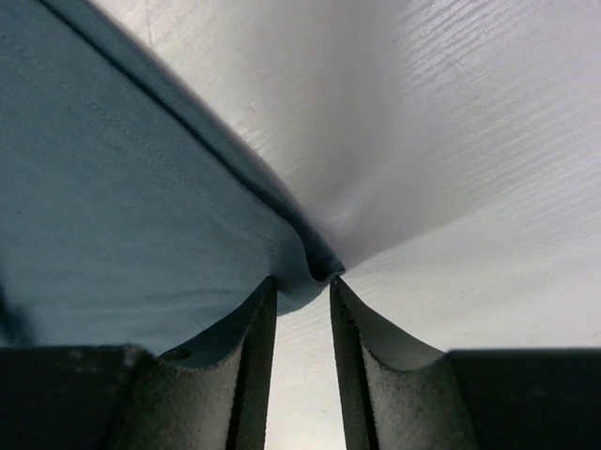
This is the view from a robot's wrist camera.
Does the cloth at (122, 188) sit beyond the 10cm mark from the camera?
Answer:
Yes.
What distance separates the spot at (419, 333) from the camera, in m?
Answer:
Its depth is about 0.181m.
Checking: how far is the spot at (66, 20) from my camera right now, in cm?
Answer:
About 8.9cm.
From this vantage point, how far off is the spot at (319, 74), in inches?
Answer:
Looks like 3.7in.
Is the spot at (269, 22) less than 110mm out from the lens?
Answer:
Yes.
